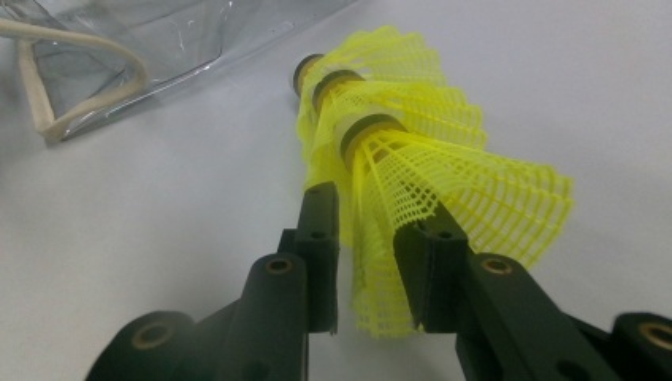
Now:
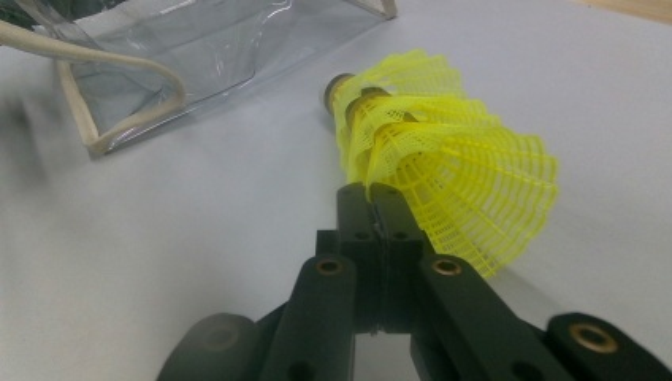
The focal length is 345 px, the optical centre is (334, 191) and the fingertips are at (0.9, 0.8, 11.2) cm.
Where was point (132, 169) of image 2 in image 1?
[89, 157]
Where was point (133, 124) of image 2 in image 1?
[92, 108]
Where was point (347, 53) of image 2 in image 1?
[326, 29]
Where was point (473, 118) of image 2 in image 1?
[451, 108]
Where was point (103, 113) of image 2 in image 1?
[64, 94]
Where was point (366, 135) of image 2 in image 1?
[328, 126]
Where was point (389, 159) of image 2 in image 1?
[354, 153]
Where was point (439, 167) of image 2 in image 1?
[413, 164]
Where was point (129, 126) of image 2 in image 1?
[87, 110]
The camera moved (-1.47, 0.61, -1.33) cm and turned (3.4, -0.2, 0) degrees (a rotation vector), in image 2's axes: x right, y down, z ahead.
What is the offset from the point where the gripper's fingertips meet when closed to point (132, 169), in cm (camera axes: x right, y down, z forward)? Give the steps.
In image 1: (89, 157)
Lens distortion: small
Without the rotation = (89, 157) rotated by (-3.4, 0.2, 0) degrees = (92, 178)
Disparity in x = 92 - 132 = -40 px
Pixels from centre = 92 - 334 = -242 px
Depth = (focal length * move right - pixels from centre * move ahead) / disparity = (345 * (-1.47) - (-242) * (-1.33)) / (-40) = (-507.15 - 321.86) / (-40) = -829.01 / (-40) = 20.7 cm
Right of the camera ≈ -12.3 cm
Down from the camera ≈ -1.3 cm
Offset = (right, down, depth) - fingertips = (-12.3, -1.3, 20.7) - (0.9, 0.8, 11.2) = (-13.2, -2.1, 9.5) cm
Between the fingers? no
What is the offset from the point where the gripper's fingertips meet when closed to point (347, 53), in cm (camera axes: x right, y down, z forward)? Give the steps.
In image 1: (326, 29)
Lens distortion: small
Without the rotation = (326, 29) rotated by (-3.4, 0.2, 0) degrees = (327, 53)
Disparity in x = 327 - 347 = -20 px
Pixels from centre = 327 - 334 = -7 px
Depth = (focal length * move right - pixels from centre * move ahead) / disparity = (345 * (-1.47) - (-7) * (-1.33)) / (-20) = (-507.15 - 9.31) / (-20) = -516.46 / (-20) = 25.8 cm
Right of the camera = (x - centre x) * depth / focal length = (347 - 334) * 25.8 / 345 = 1.0 cm
Down from the camera = (y - centre y) * depth / focal length = (53 - 191) * 25.8 / 345 = -10.3 cm
Offset = (right, down, depth) - fingertips = (1.0, -10.3, 25.8) - (0.9, 0.8, 11.2) = (0.1, -11.1, 14.6) cm
Between the fingers? no
